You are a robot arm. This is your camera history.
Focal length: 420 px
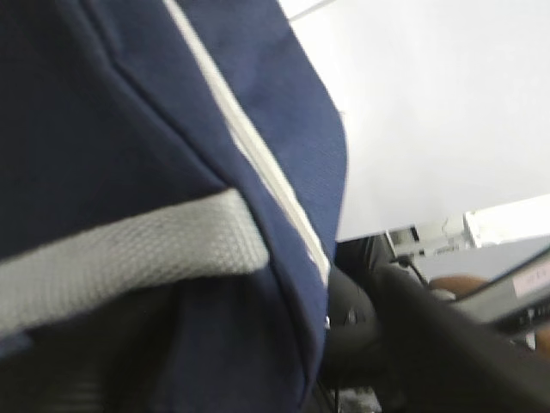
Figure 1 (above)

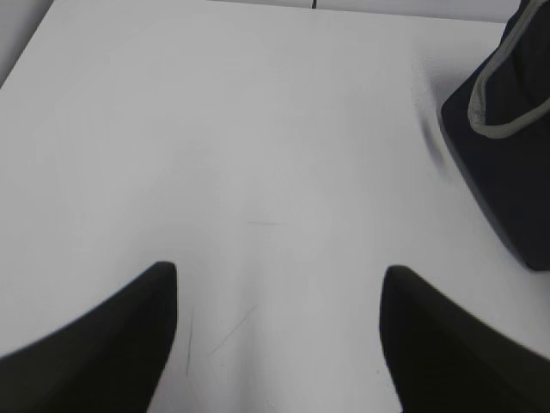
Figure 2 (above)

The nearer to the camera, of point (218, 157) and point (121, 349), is point (121, 349).
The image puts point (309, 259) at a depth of 38.2 cm.
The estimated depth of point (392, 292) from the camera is 11.0 cm.
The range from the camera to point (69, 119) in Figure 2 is 46.8 cm.
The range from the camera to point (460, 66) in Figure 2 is 56.8 cm.
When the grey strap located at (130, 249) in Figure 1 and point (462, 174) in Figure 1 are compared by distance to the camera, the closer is the grey strap located at (130, 249) in Figure 1.
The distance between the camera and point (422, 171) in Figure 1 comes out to 69.4 cm.
